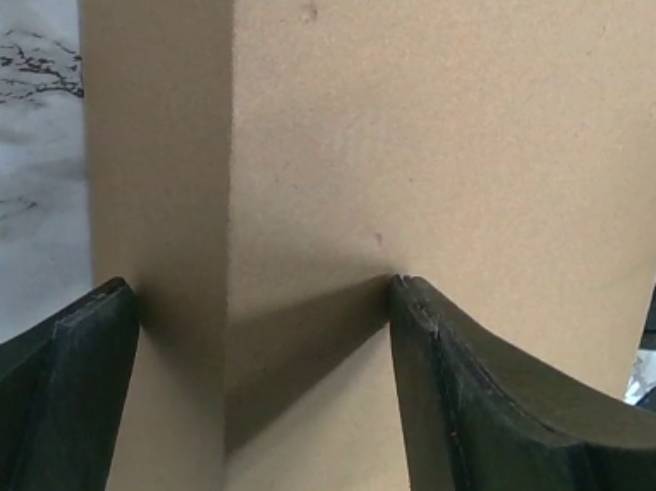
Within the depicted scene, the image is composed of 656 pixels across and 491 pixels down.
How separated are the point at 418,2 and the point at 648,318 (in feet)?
0.72

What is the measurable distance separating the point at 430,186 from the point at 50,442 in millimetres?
86

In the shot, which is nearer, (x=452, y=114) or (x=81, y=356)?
(x=81, y=356)

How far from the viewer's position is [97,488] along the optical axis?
11.7 cm

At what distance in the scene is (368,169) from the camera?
12.6 cm

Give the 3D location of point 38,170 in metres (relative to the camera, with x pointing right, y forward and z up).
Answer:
(-0.066, 0.150, 0.017)

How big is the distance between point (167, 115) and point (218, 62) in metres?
0.02

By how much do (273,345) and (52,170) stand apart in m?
0.07

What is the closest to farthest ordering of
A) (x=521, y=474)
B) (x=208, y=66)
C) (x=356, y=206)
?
(x=521, y=474) < (x=208, y=66) < (x=356, y=206)

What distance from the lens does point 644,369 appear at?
1.497 feet

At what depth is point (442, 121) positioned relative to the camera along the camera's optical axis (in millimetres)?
135

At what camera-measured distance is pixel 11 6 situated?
0.13 metres

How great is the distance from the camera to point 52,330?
0.347 feet

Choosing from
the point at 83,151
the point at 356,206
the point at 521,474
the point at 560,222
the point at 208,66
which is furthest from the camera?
the point at 560,222

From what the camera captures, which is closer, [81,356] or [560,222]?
[81,356]

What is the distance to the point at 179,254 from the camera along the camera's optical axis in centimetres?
12.5

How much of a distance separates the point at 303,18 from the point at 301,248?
0.04 meters

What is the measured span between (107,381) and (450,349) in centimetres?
6.3

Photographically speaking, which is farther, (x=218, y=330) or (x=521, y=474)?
(x=218, y=330)

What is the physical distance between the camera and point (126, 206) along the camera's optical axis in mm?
141

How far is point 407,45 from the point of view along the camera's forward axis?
0.12 m

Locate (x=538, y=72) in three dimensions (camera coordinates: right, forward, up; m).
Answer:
(0.047, 0.151, 0.039)

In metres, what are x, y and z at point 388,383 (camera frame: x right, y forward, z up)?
(0.014, 0.156, -0.031)
